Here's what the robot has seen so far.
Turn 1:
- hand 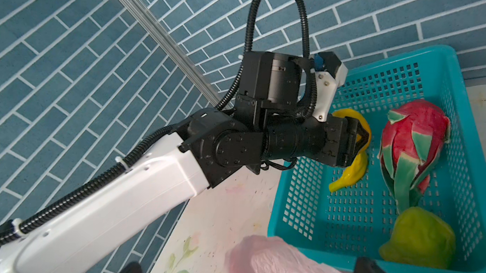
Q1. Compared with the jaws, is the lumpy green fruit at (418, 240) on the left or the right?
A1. right

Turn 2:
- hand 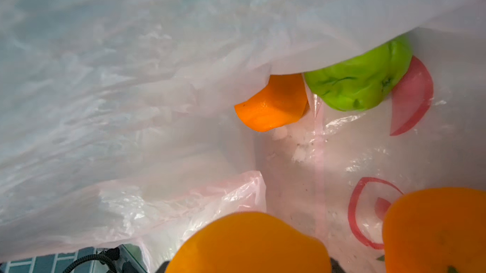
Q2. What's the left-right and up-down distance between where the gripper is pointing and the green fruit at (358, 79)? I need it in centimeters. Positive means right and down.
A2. 8.4, -4.4

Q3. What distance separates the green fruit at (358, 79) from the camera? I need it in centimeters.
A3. 17.1

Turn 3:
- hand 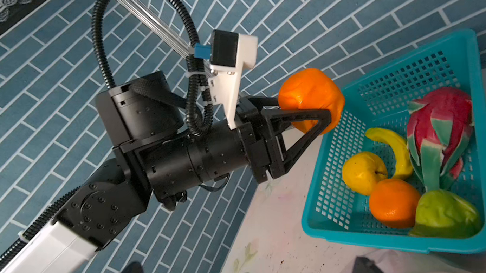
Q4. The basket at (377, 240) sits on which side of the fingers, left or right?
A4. right

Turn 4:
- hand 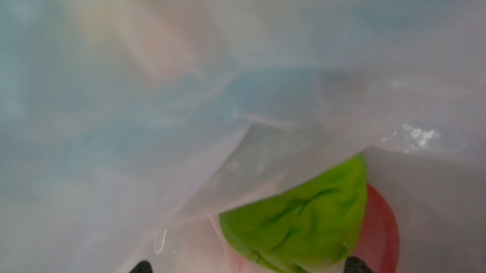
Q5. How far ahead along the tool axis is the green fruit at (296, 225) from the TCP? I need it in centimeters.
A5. 1.4

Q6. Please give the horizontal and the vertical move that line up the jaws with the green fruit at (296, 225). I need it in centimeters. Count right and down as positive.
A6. 2.4, -0.9

